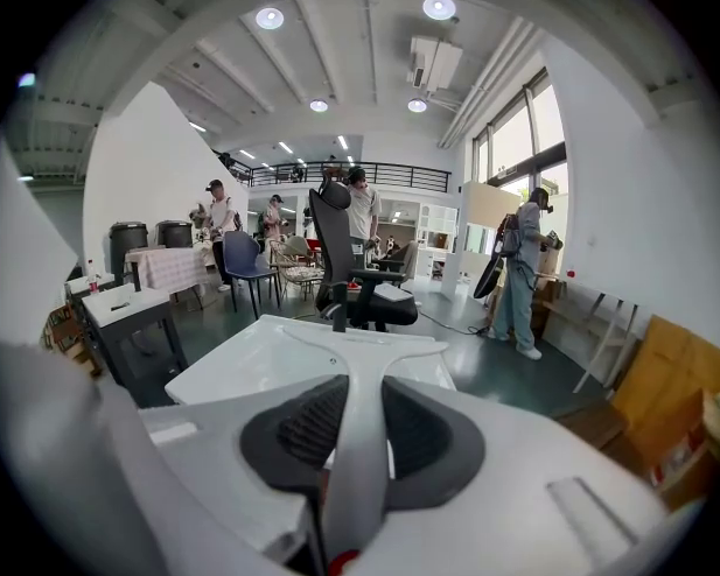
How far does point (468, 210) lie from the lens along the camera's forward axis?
89.39 inches

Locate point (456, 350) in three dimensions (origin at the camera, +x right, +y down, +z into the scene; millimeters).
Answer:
(867, 562, 1409)

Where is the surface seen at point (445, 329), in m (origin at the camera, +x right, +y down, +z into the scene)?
(0.939, 0.459, 1.800)

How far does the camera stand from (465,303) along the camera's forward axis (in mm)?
2660

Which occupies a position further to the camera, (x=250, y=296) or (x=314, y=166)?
(x=314, y=166)

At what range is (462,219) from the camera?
245.6 centimetres

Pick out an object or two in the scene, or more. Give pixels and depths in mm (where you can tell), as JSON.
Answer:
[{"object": "grey-white handle", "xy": [351, 459]}, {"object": "sink", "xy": [260, 359], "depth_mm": 402}]

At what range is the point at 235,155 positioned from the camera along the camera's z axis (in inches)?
200.46

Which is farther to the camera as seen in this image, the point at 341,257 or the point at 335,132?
the point at 335,132

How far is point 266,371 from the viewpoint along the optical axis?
0.368 meters

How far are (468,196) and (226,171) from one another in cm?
552.9

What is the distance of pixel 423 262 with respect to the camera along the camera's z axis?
416.7cm

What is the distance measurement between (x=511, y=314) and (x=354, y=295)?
1632 millimetres

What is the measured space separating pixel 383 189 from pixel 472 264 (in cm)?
420.6

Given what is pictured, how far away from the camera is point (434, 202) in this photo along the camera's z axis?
17.392 ft

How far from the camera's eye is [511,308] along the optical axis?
1409 mm

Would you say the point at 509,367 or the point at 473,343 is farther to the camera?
the point at 473,343

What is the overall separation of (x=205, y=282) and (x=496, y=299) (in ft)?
11.299
